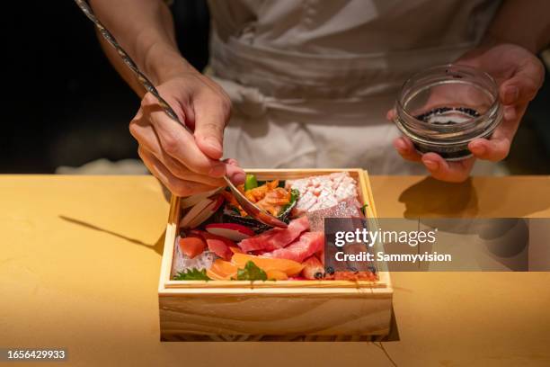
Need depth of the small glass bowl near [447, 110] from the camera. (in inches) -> 36 in
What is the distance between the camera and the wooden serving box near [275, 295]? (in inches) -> 30 in
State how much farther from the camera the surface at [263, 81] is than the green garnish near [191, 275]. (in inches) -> 11 in
